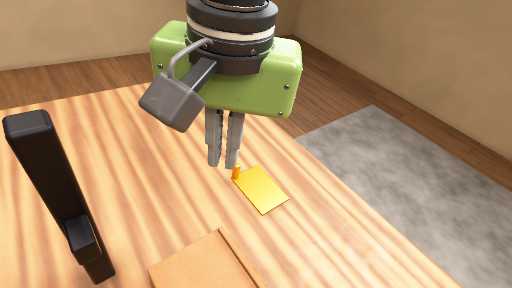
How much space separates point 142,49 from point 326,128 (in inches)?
76.30

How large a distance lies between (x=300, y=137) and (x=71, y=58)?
207.6cm

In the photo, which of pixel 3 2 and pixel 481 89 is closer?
pixel 3 2

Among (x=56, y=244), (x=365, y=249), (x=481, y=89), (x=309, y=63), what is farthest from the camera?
(x=309, y=63)

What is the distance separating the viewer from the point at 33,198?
547 millimetres

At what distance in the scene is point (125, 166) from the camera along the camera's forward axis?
25.46 inches

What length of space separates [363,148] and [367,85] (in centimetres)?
119.8

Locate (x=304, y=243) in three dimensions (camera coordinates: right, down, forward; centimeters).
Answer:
(10.6, 21.7, 57.8)

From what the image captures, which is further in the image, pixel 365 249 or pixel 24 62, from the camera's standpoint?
pixel 24 62

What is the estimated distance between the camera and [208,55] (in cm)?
17.5

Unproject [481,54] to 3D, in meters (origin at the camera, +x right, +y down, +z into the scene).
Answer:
(1.952, -0.775, 2.297)

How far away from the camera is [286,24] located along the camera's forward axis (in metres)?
3.63

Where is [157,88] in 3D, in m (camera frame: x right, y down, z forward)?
(-0.053, -0.030, 0.142)

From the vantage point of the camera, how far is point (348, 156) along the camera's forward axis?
2012 mm

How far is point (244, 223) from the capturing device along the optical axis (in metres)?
0.59

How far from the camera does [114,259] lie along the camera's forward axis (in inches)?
19.20

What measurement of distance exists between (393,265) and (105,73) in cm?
248.1

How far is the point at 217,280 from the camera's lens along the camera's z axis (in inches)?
15.80

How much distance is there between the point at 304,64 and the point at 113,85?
203.6 centimetres

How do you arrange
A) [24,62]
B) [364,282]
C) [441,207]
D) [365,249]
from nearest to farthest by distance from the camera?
[364,282] → [365,249] → [441,207] → [24,62]

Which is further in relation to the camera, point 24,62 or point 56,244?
point 24,62

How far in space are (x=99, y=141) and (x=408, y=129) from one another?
8.301ft

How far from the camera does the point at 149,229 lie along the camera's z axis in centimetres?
54.1
